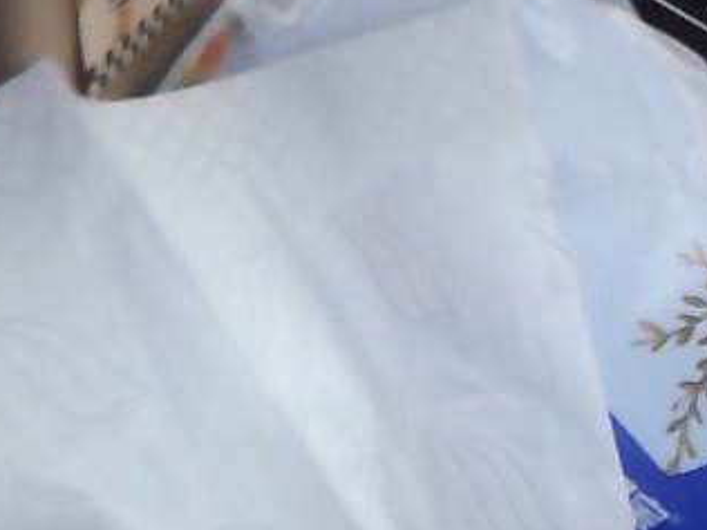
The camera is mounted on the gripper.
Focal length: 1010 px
distance camera to the tissue at x=61, y=459 ... 6.2 inches
nearer of the spot at pixel x=92, y=472 and the spot at pixel x=399, y=12 ... The spot at pixel x=92, y=472
the spot at pixel x=661, y=19 depth (from camera) ... 14.5 inches
